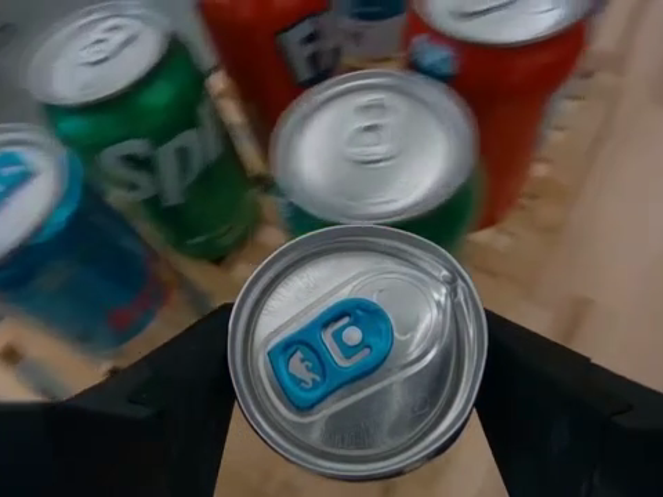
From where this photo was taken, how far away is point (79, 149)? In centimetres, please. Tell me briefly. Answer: The camera sees point (79, 149) at a depth of 16.3 cm.
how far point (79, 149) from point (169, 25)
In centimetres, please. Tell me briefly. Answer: Point (169, 25) lies at a distance from point (79, 149) of about 5.7 cm.
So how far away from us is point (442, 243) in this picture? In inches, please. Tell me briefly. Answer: From the viewpoint of this photo, point (442, 243) is 5.0 in away.
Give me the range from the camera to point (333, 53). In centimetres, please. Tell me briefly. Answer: Point (333, 53) sits 21.3 cm from the camera.
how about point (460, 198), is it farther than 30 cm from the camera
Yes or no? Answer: No
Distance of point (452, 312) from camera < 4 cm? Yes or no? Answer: No
